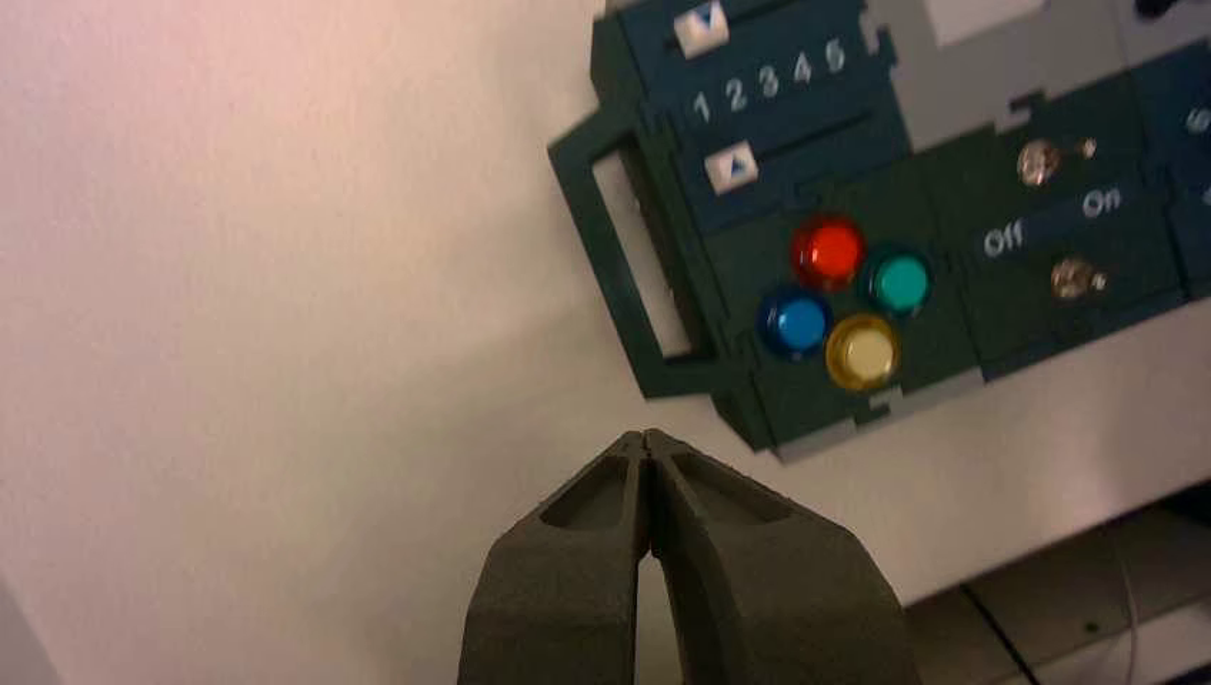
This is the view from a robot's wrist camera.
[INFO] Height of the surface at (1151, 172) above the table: 3.4 inches.
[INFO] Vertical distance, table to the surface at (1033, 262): 3.4 inches.
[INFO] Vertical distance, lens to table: 13.8 inches.
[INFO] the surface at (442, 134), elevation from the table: 0.0 inches.
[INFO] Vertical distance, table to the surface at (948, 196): 3.4 inches.
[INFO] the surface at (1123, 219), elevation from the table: 3.4 inches.
